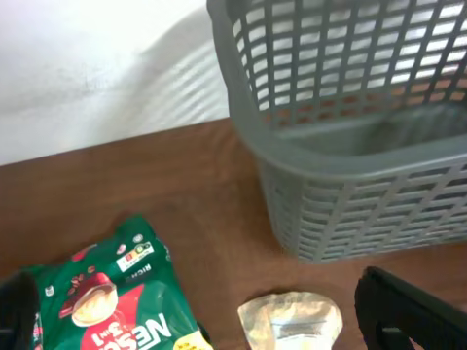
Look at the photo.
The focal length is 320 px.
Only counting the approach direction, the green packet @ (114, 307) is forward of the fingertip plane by 185 mm.
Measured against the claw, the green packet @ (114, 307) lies left.
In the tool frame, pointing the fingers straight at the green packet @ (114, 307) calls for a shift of 103 mm to the left and 222 mm down.
